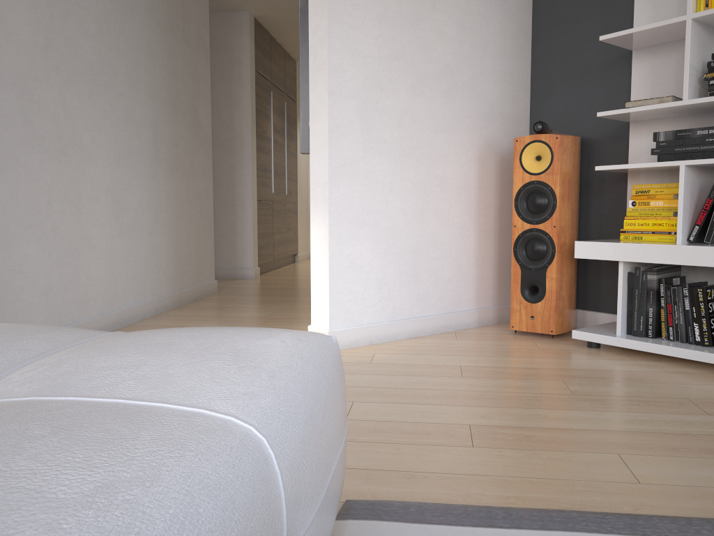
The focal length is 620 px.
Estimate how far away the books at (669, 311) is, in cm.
274.7
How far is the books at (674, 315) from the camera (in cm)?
272.1
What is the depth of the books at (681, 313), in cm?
267.5
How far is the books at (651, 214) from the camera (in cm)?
287.7
